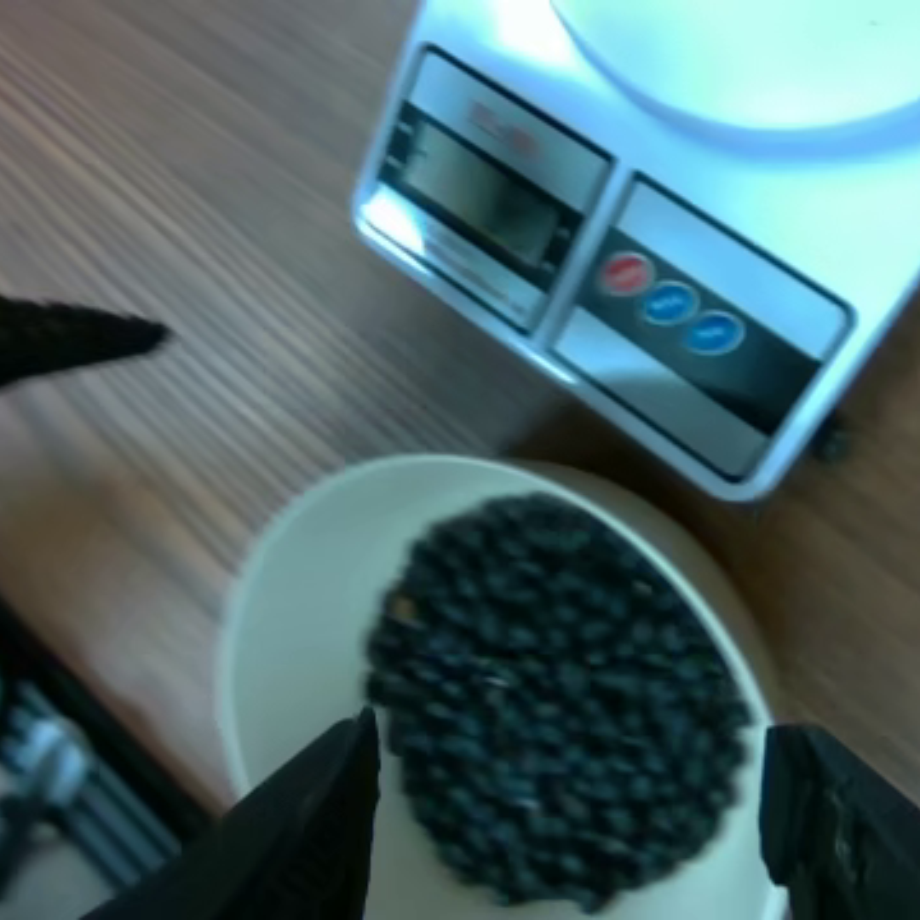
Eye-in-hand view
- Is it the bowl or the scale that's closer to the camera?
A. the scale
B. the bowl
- A.
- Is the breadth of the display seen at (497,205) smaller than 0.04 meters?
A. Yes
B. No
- A.
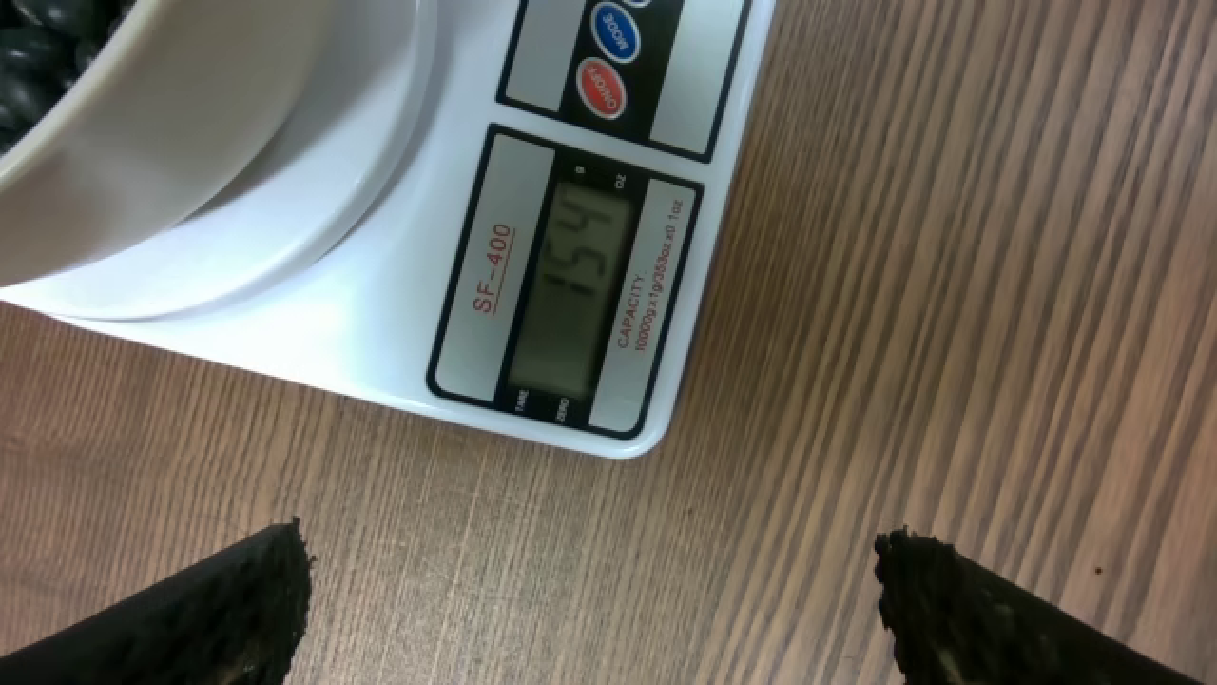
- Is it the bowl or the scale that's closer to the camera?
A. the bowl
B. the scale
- A.
